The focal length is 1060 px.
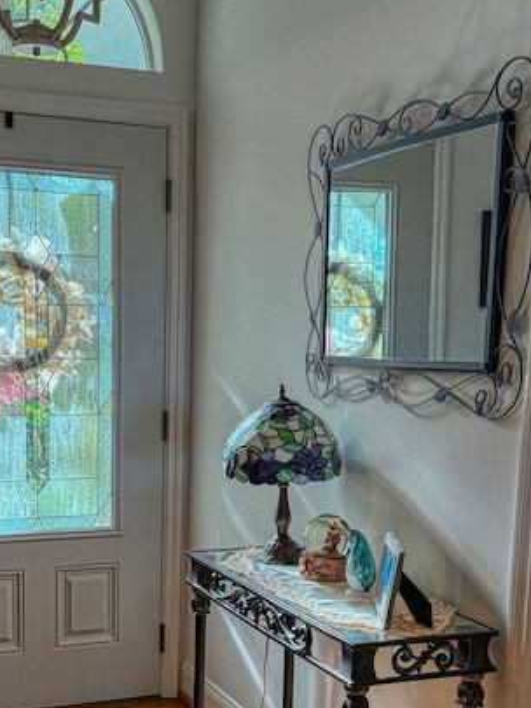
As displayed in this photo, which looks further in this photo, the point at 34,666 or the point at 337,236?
the point at 34,666

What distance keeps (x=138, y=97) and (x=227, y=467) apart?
159 cm

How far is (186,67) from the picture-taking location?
3.80m

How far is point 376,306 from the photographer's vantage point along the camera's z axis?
2.64 metres

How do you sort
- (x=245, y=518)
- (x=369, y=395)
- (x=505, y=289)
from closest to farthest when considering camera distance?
1. (x=505, y=289)
2. (x=369, y=395)
3. (x=245, y=518)

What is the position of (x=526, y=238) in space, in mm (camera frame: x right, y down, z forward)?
(516, -222, 2181)

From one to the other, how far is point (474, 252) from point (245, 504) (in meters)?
1.33

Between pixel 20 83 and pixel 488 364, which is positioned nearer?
pixel 488 364

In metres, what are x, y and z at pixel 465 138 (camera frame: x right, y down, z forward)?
(0.42, -0.45, 2.36)

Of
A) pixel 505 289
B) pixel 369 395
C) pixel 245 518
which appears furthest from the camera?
pixel 245 518

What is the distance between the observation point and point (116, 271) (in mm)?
3692

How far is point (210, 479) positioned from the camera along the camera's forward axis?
361cm

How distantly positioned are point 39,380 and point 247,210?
0.90m

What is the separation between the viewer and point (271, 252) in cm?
322

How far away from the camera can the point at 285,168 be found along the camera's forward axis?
3.16 metres

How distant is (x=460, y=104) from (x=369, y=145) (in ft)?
1.17

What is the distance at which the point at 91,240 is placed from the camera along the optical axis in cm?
366

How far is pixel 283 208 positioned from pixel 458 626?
4.72ft

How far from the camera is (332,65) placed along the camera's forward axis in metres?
2.93

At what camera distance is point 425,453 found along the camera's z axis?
246 centimetres

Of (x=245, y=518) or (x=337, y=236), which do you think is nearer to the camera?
(x=337, y=236)

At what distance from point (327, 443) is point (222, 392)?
3.03 ft

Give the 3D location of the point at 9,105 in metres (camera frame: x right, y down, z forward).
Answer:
(-0.83, -0.79, 3.52)
